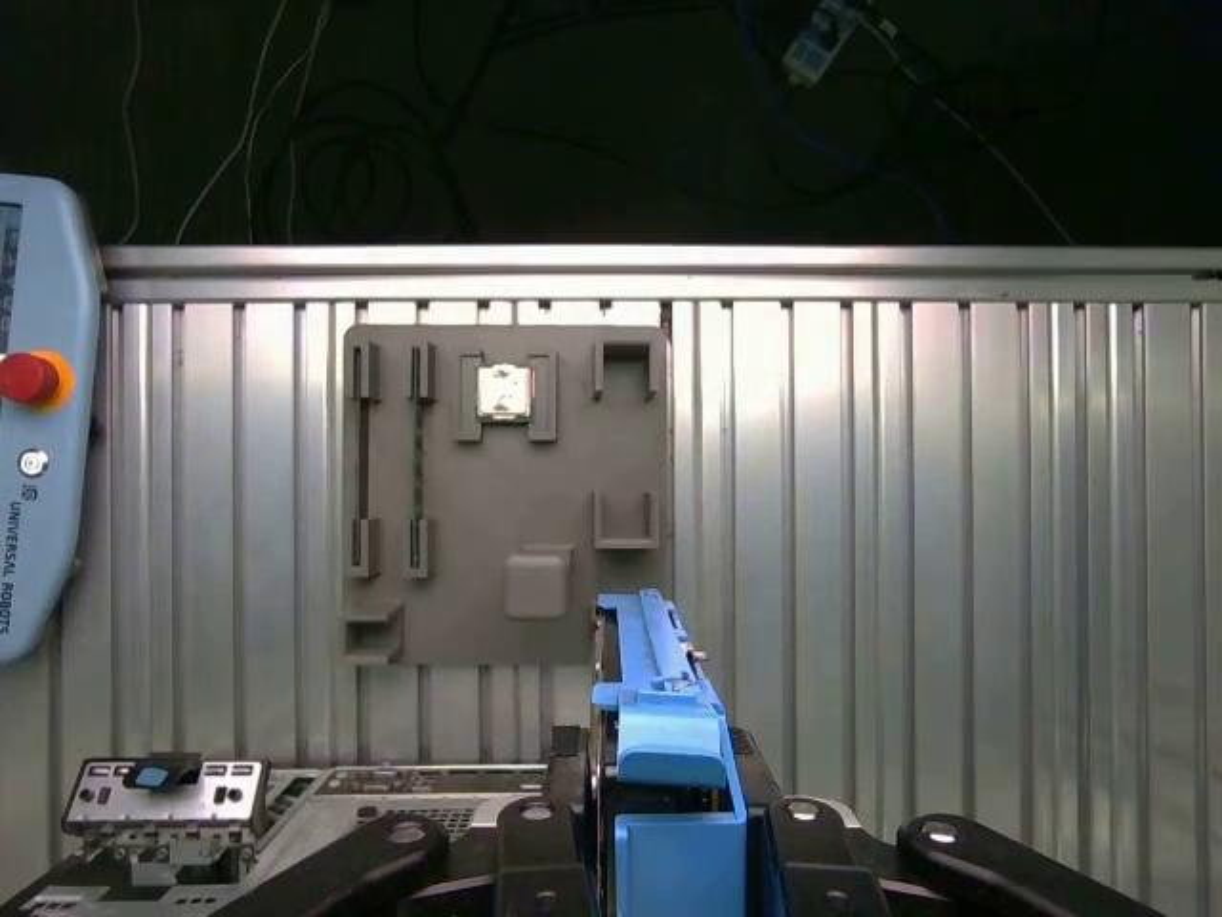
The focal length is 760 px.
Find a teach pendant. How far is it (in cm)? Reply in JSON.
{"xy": [39, 423], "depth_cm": 45.0}
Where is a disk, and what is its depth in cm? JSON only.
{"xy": [659, 705], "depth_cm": 13.3}
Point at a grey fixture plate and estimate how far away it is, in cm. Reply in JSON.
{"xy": [506, 501], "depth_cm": 48.3}
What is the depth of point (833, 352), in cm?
50.0
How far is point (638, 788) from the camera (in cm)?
12.2
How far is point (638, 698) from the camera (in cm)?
13.6
